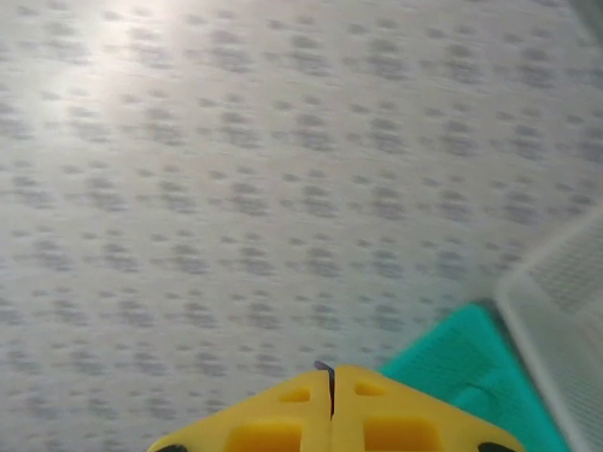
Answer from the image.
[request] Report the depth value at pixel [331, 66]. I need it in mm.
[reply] about 518 mm
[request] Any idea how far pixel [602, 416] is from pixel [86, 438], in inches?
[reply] about 28.1 in
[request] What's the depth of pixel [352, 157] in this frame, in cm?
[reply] about 56.2 cm
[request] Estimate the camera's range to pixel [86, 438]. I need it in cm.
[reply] about 75.3 cm
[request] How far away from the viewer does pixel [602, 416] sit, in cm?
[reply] about 45.9 cm
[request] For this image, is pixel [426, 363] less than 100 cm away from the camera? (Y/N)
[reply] Y
